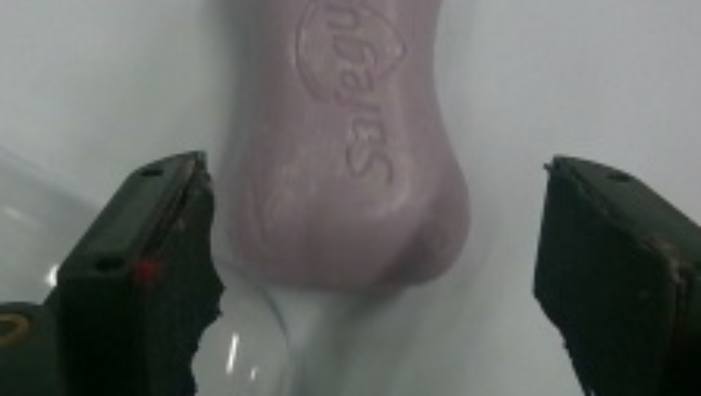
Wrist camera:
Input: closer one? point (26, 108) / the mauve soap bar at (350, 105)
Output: The nearer one is the mauve soap bar at (350, 105).
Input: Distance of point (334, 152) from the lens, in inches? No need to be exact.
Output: About 5 inches.
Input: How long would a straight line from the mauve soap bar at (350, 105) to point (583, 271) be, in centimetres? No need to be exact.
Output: 6 centimetres or so.
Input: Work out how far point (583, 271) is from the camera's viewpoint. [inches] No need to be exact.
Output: That's 4 inches.
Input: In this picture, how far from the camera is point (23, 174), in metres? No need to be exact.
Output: The depth is 0.16 metres.
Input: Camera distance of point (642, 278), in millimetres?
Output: That's 78 millimetres.
